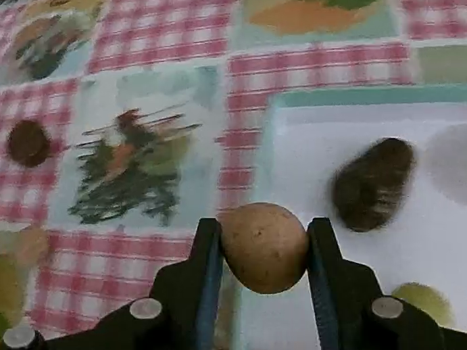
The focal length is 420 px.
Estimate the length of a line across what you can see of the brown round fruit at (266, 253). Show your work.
True size ≈ 2.6 cm
Edge pixels: (258, 202), (273, 293)
Apparent size = √((273 - 258)² + (293 - 202)²) = 92 px
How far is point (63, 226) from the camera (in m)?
0.254
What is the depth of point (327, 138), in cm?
24.4
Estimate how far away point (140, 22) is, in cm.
33.2
